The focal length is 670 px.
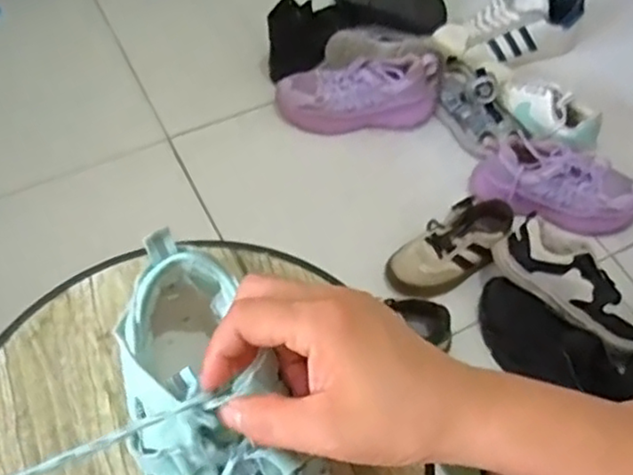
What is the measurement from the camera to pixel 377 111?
3.487 ft

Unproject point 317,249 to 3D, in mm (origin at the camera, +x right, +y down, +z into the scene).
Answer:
(2, 18, 1002)

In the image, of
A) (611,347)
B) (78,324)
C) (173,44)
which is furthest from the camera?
(173,44)

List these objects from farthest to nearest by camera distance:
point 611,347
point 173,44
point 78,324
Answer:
point 173,44
point 611,347
point 78,324

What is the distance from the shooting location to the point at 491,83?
1056mm

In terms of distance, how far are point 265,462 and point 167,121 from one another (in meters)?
0.869

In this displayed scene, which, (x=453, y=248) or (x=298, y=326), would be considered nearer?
(x=298, y=326)

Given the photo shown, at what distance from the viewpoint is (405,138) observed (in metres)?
1.062

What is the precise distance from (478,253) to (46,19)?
88.9 centimetres

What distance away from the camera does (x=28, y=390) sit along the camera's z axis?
1.355ft

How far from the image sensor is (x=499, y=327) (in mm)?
874

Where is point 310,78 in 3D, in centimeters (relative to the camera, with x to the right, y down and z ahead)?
(-0.9, -25.5, 107.2)

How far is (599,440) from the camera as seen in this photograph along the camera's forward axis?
0.281 metres

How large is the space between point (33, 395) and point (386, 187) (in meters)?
0.709

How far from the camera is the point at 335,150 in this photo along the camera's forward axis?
1.075 m

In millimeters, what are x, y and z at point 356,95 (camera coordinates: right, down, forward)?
(63, -226, 1061)

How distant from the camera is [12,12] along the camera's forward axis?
1231 mm

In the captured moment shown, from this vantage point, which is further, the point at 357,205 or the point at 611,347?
the point at 357,205

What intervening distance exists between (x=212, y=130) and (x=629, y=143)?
0.657 m

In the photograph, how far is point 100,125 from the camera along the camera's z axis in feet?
3.623

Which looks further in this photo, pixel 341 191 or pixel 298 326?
pixel 341 191

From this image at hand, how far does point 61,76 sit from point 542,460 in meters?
1.090

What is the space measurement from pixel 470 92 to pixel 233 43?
1.430 ft
